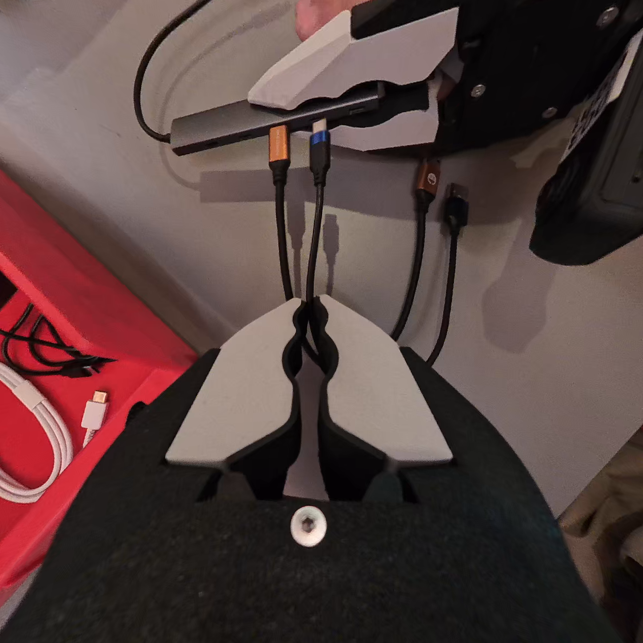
The real-world distance between the blue plug at (320, 144) and the orange USB plug at (426, 177) is approximately 8 cm.
Along the optical axis, the orange USB plug at (426, 177) is offset behind the blue plug at (320, 144) by 4 cm.
In this image, the depth of the grey table at (531, 389) is roughly 18 cm.
The z-distance from the camera to the grey hub at (225, 129) is 16 cm.
